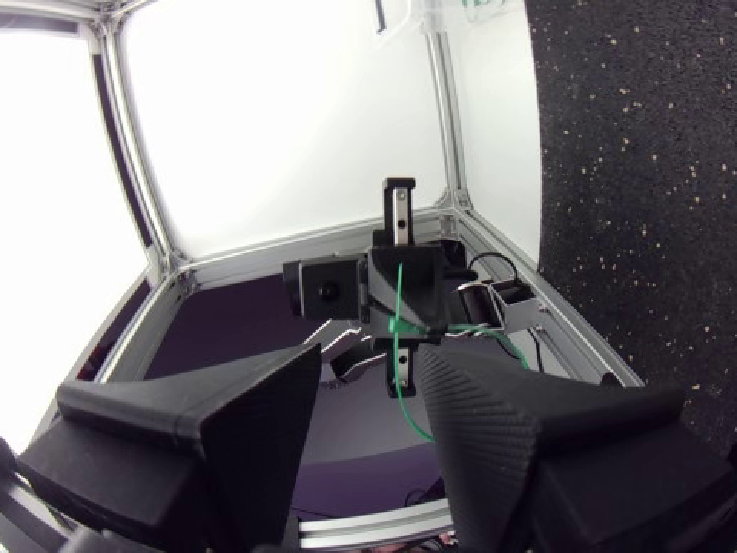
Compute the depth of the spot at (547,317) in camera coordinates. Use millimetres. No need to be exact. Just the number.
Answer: 467
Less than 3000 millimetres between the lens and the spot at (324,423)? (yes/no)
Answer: Yes.
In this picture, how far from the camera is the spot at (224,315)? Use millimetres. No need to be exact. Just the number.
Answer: 2361
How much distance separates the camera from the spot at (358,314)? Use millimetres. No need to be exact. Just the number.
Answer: 264
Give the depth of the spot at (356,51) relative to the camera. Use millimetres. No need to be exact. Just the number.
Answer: 655
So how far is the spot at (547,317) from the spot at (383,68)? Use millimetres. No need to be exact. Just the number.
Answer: 613
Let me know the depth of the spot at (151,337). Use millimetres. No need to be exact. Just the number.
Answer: 642
